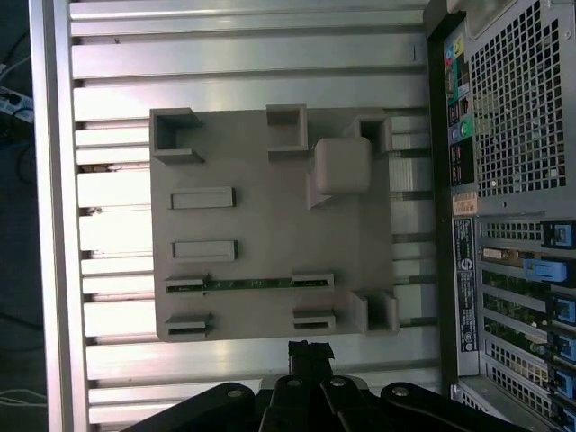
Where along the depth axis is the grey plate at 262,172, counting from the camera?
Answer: 322 mm.
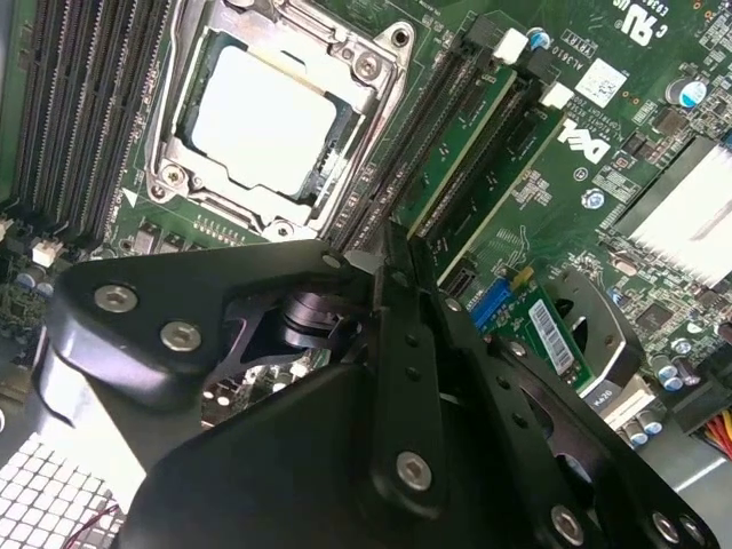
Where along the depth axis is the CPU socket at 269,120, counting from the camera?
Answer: 157 mm.
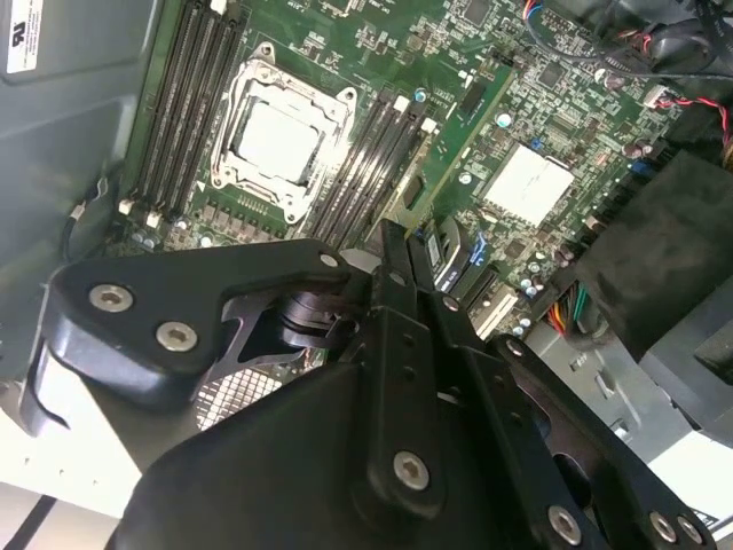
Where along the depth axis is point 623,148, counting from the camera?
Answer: 290 mm.
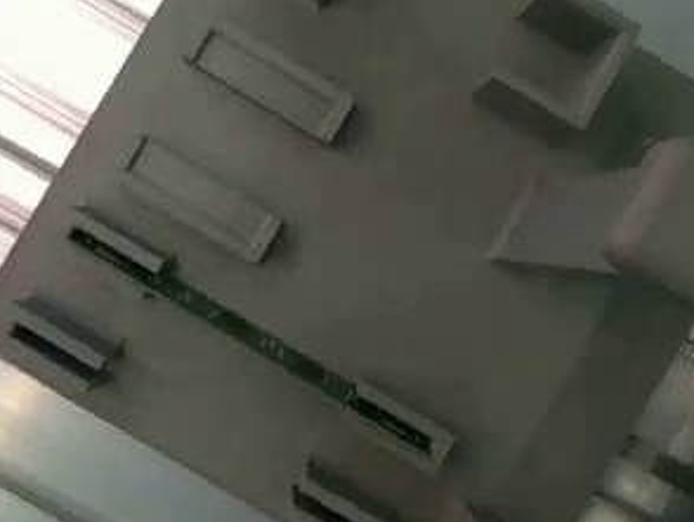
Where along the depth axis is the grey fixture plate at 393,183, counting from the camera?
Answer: 323 mm.
